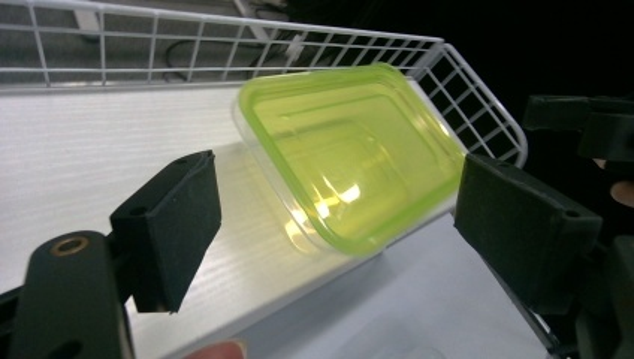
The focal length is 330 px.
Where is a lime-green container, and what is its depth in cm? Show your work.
Position in the image: (346, 138)
Endpoints: (304, 74), (410, 229)
Size in pixels = sqrt((410 - 304)^2 + (229 - 74)^2) = 188 px
True size: about 11.7 cm
Distance = focal length * true size / size in pixels = 330 * 11.7 / 188 = 20.5 cm
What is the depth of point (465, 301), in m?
0.51
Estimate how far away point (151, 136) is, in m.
0.20
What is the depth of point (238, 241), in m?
0.18
